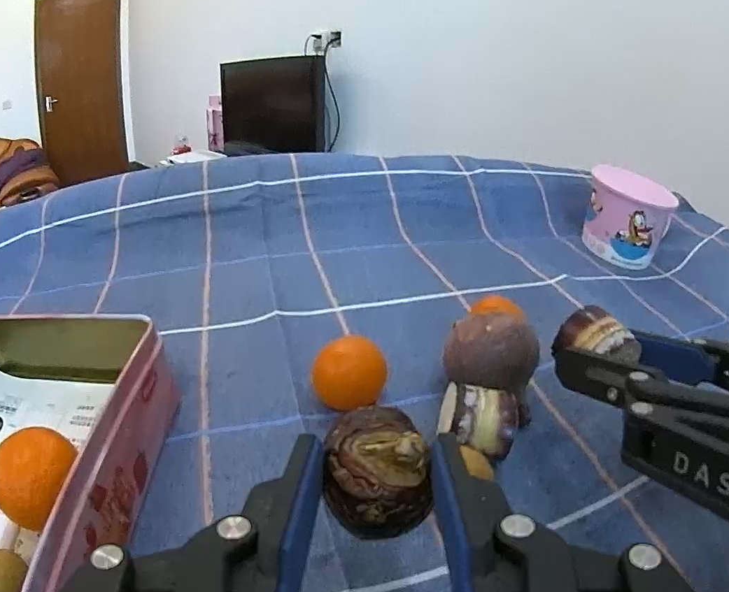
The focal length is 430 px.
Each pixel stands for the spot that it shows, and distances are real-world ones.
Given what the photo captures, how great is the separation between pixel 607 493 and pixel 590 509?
14 mm

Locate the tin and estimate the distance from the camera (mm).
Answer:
(137, 406), 158 mm

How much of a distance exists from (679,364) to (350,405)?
15.6cm

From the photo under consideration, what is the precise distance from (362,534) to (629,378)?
0.102m

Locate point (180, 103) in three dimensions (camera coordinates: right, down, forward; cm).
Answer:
(-131.6, -140.6, 265.5)

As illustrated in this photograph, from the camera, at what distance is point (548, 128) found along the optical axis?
1069 millimetres

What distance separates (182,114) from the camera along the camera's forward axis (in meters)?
2.677

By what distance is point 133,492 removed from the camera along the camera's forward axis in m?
0.144

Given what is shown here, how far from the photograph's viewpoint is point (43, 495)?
4.58 inches

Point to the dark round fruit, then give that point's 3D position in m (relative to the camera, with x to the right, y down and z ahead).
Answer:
(378, 479), at (0.004, 0.050, 0.110)

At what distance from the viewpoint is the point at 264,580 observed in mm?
64

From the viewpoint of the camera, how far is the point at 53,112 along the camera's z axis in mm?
2905

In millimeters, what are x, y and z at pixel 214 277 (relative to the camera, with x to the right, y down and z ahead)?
(-117, -16, 320)

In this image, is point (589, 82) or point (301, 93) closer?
point (589, 82)

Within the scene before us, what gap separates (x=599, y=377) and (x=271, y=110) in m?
1.827

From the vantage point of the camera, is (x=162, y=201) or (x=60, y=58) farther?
(x=60, y=58)

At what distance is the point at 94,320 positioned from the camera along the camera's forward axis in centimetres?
18.8

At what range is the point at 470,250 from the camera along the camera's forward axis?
1.247 feet

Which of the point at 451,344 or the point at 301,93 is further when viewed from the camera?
the point at 301,93
